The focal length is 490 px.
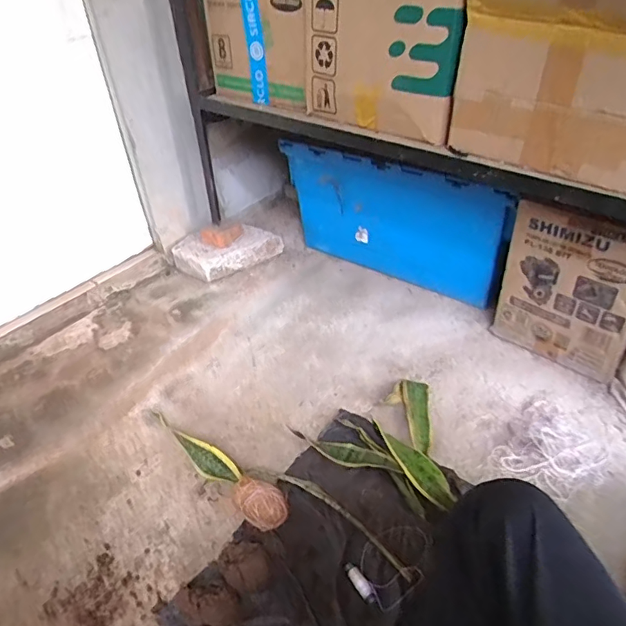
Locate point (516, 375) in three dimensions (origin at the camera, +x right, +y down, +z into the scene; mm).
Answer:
(398, 123, 954)

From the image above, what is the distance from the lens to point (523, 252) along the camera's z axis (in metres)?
0.91

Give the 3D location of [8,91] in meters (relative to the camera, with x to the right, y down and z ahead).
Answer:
(-0.640, -0.467, 1.026)

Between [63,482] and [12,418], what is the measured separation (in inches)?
9.09

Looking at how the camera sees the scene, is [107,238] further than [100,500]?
Yes

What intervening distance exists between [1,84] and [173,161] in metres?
0.39

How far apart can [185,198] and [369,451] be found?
86.4 cm

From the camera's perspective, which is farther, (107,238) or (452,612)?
(107,238)

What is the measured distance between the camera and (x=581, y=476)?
769 millimetres

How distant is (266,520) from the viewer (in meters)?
0.72

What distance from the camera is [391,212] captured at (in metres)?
1.14

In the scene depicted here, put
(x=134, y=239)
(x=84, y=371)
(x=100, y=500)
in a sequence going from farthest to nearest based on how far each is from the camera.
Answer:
1. (x=134, y=239)
2. (x=84, y=371)
3. (x=100, y=500)

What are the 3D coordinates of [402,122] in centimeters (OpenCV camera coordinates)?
(16.0, -34.0, 86.7)

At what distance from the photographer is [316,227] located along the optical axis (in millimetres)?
1322

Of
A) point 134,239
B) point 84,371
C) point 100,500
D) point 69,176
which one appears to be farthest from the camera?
point 134,239

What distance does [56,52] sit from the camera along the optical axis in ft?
3.35

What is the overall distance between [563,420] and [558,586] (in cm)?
42.2

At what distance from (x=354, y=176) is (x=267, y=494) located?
0.73 meters

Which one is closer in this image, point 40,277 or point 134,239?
point 40,277

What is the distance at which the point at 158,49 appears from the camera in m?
1.13

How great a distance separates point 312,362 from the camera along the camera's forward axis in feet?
3.45

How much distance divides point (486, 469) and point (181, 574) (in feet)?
1.65

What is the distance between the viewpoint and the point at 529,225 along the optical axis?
0.88 meters
